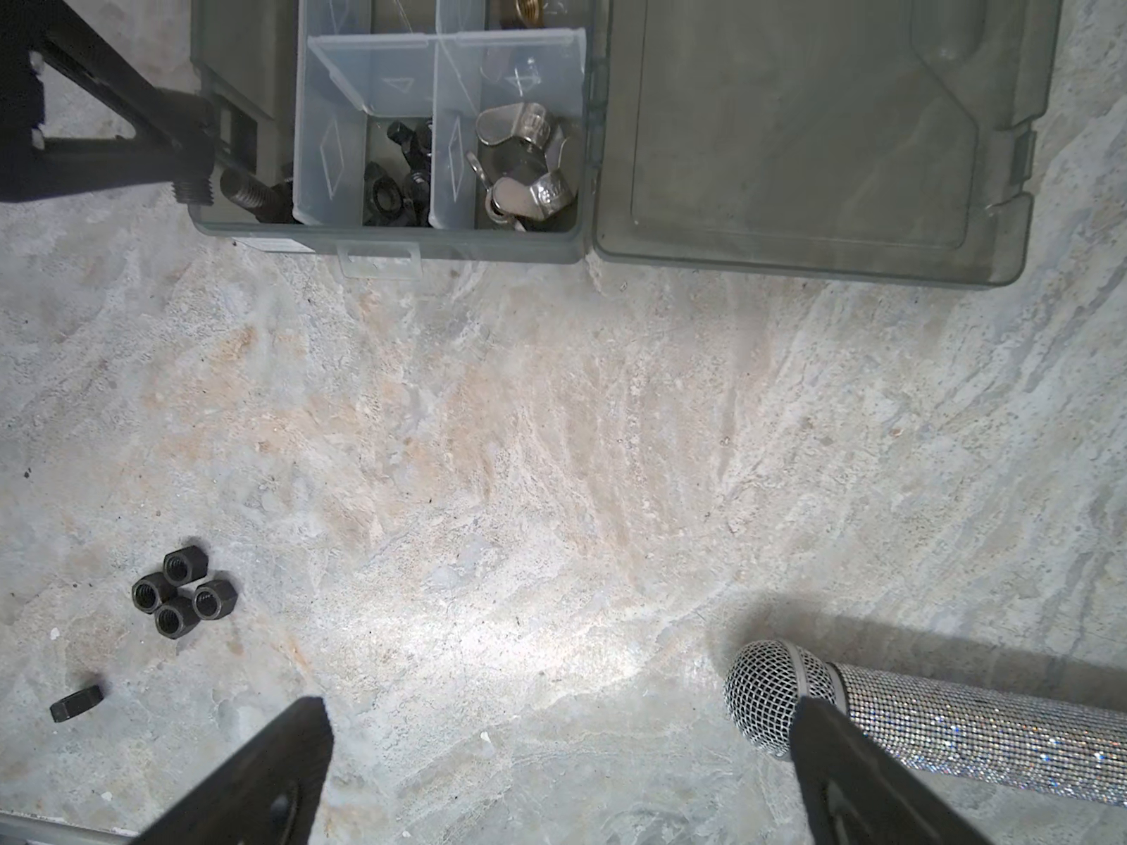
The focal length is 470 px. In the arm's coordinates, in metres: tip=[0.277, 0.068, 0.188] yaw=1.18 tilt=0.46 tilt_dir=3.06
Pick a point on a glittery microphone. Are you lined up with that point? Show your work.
Glittery microphone: at (1024, 731)
Spot straight below the gripper: (599, 538)
Gap right in the picture ~ 0.194 m
Gap up in the picture ~ -0.070 m
Picture right, in the arm's axes = (cos(yaw), sin(yaw)) = (cos(1.18), sin(1.18)) = (0.381, 0.925)
Picture up, in the arm's axes = (-sin(yaw), cos(yaw)) = (-0.925, 0.381)
Move = gap right * picture right + gap up * picture up = 0.194 * (0.381, 0.925) + (-0.070) * (-0.925, 0.381) = (0.139, 0.153) m
Goal = tip + move = (0.277, 0.068) + (0.139, 0.153) = (0.416, 0.221) m
Length of the move = sqrt(0.139**2 + 0.153**2) = 0.207 m
Lined up (within 0.02 m)? 0.207 >= 0.02, so no
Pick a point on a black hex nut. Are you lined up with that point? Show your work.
Black hex nut: at (188, 561)
Spot straight below the gripper: (599, 538)
Gap right in the picture ~ -0.252 m
Gap up in the picture ~ -0.017 m
Picture right, in the arm's axes = (cos(yaw), sin(yaw)) = (cos(1.18), sin(1.18)) = (0.381, 0.925)
Picture up, in the arm's axes = (-sin(yaw), cos(yaw)) = (-0.925, 0.381)
Move = gap right * picture right + gap up * picture up = -0.252 * (0.381, 0.925) + (-0.017) * (-0.925, 0.381) = (-0.080, -0.240) m
Goal = tip + move = (0.277, 0.068) + (-0.080, -0.240) = (0.197, -0.172) m
Length of the move = sqrt((-0.080)**2 + (-0.240)**2) = 0.253 m
Lined up (within 0.02 m)? 0.253 >= 0.02, so no
